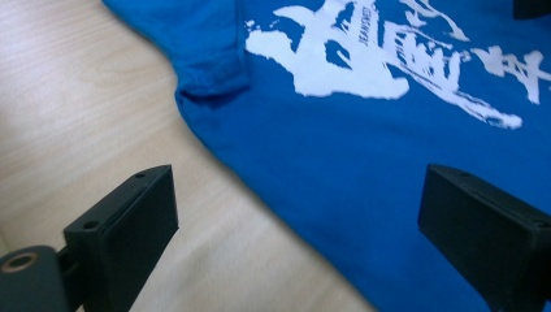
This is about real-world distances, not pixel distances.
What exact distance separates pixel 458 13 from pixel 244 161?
0.789ft

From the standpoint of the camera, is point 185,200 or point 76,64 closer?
point 185,200

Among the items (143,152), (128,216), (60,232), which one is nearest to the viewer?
(128,216)

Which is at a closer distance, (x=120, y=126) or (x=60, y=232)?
(x=60, y=232)

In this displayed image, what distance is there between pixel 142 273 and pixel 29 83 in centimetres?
16.6

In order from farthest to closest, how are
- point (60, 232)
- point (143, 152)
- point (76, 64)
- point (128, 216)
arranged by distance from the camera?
point (76, 64)
point (143, 152)
point (60, 232)
point (128, 216)

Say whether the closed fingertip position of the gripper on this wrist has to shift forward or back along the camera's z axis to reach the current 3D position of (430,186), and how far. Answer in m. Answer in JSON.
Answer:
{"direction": "back", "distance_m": 0.027}

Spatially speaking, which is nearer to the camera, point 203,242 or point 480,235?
point 480,235

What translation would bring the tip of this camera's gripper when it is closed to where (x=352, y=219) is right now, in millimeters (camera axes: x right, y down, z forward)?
(26, 22, 16)

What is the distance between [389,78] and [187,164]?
0.456 ft

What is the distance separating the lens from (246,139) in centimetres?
15.1

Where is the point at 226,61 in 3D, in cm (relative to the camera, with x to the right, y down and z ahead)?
(-2.8, -5.5, 16.3)

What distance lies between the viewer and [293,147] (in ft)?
0.492

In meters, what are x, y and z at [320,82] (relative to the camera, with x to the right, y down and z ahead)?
(0.028, -0.047, 0.179)

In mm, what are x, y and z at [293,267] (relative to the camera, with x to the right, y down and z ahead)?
(7, 46, 117)

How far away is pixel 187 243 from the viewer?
0.394 feet

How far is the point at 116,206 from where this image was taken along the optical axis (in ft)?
0.216

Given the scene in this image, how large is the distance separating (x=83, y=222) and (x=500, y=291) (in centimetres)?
9.4

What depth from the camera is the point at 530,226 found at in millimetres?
57

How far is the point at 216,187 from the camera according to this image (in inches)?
5.36

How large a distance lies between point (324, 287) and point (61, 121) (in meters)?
0.160

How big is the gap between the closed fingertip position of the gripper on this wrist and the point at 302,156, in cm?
3.5

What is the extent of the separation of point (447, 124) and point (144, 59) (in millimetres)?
196

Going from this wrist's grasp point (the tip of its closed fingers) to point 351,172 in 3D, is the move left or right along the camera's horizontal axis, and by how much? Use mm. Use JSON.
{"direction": "right", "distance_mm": 29}

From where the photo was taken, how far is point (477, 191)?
0.071 meters

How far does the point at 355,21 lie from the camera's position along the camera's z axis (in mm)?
225

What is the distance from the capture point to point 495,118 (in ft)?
0.567
